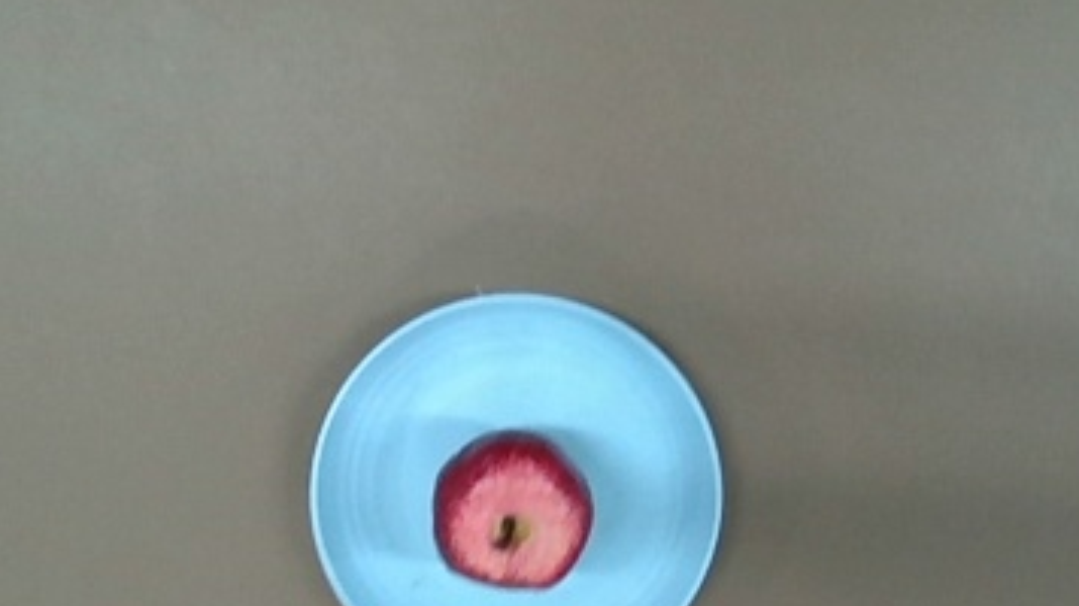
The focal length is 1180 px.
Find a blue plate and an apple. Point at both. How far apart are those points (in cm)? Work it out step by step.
Blue plate: pixel (501, 362), depth ~ 58.3 cm
Apple: pixel (513, 501), depth ~ 50.9 cm
Difference across the image ~ 6.0 cm
Depth difference = 58.3 - 50.9 = 7.4 cm
Distance = sqrt(difference across the image**2 + depth difference**2) = sqrt(6.0**2 + 7.4**2) = 9.5 cm
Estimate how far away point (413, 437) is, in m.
0.588
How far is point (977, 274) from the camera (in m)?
0.583
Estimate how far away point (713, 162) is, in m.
0.576
